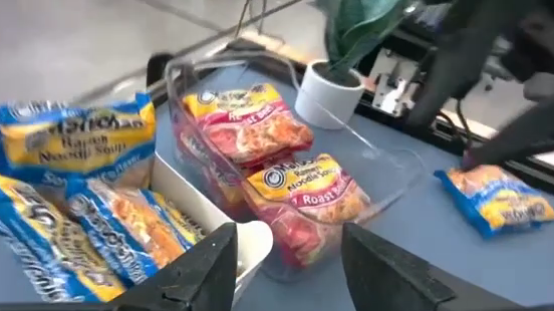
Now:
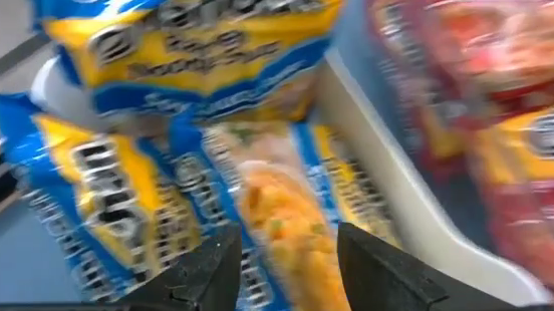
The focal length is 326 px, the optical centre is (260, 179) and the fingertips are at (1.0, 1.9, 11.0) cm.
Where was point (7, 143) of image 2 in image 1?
out of view
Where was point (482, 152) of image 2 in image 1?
[248, 192]
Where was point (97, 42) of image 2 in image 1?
[27, 138]
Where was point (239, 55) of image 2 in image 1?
[103, 150]
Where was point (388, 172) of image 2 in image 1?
[202, 210]
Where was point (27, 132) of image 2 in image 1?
out of view
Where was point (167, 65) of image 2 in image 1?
[63, 154]
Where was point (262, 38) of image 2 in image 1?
[116, 140]
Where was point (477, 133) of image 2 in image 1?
[242, 183]
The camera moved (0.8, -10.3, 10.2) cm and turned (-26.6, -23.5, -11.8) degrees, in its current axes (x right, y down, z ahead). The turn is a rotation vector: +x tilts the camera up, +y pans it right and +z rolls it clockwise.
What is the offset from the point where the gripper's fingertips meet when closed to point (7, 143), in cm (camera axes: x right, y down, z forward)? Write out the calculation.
In image 1: out of view, so can't triangulate
Depth ≈ 9.9 cm
Right of the camera = (x - centre x) · depth / focal length = (7 - 260) · 9.9 / 326 = -7.7 cm
Down from the camera = (y - centre y) · depth / focal length = (143 - 179) · 9.9 / 326 = -1.1 cm
Offset = (right, down, depth) - fingertips = (-7.7, -1.1, 9.9) - (1.0, 1.9, 11.0) = (-8.7, -3.0, -1.1) cm
Would closing now pinch that exact spot? no
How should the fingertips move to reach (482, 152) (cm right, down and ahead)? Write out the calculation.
In image 1: (248, 192)
Lens distortion: small
Corrected for the turn = (248, 192) rotated by (26.6, 23.5, 11.8) degrees = (411, 38)
Parallax in y = 38 - 152 = -114 px
Pixels from centre = 38 - 179 = -141 px
Depth = (focal length · move down - pixels from centre · move ahead) / parallax = (326 · (-10.3) - (-141) · 10.2) / (-114) = (-3357.8 - (-1438.2)) / (-114) = -1919.6 / (-114) = 16.8 cm
Right of the camera ≈ 11.6 cm
Down from the camera ≈ -1.4 cm
Offset = (right, down, depth) - fingertips = (11.6, -1.4, 16.8) - (1.0, 1.9, 11.0) = (10.6, -3.3, 5.8) cm
Would closing now pinch that exact spot? no
